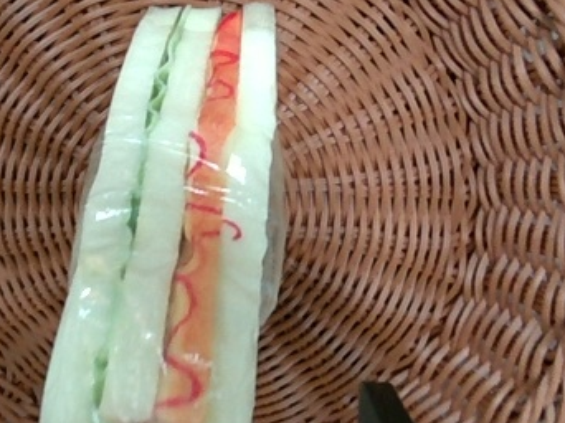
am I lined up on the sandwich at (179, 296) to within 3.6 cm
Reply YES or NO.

YES.

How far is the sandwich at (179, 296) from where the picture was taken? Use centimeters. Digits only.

16.1

